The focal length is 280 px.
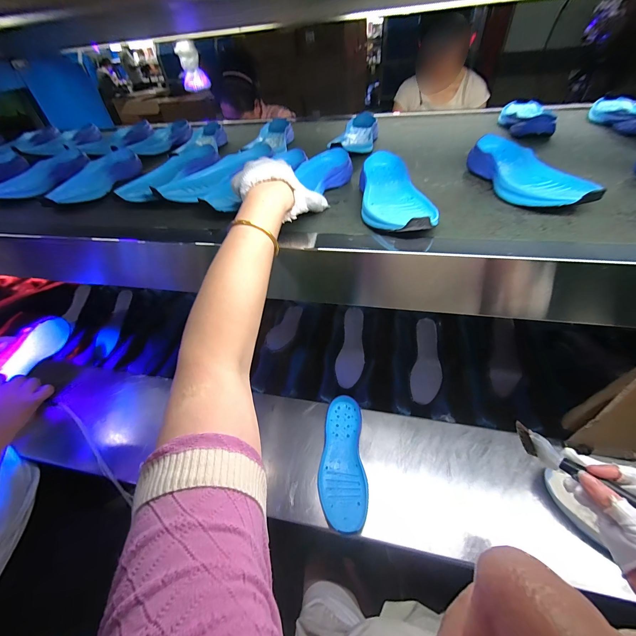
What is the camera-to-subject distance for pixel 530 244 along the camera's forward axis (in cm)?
35.0

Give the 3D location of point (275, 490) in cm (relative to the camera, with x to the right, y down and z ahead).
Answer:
(-8.3, 33.8, 55.8)

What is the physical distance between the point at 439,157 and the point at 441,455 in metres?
0.62

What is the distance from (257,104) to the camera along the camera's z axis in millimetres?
1317

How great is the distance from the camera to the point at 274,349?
2.451 ft

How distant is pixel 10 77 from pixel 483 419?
1929 mm

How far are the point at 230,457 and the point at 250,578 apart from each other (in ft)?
0.21

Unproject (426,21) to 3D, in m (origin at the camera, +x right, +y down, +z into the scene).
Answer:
(0.412, -1.131, 1.084)

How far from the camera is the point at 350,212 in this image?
44.8 cm

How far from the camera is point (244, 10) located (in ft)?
3.49

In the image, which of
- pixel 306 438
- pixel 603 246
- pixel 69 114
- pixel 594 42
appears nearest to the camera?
pixel 603 246

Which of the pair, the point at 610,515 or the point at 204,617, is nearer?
the point at 204,617

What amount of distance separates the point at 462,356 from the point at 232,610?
0.75 metres

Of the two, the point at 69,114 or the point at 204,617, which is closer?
the point at 204,617

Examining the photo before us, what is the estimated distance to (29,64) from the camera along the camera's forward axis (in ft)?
3.55

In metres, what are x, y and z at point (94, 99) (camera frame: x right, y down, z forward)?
(-1.018, -0.994, 1.296)

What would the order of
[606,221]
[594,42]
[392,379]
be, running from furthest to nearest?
[594,42]
[392,379]
[606,221]

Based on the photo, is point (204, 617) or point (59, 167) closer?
point (204, 617)

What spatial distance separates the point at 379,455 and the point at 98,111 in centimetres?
184.9

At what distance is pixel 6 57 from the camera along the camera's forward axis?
40.53 inches

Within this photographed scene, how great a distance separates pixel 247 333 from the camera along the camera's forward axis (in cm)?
26.3

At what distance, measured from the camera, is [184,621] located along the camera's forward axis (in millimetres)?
121

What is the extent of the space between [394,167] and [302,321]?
0.49 m
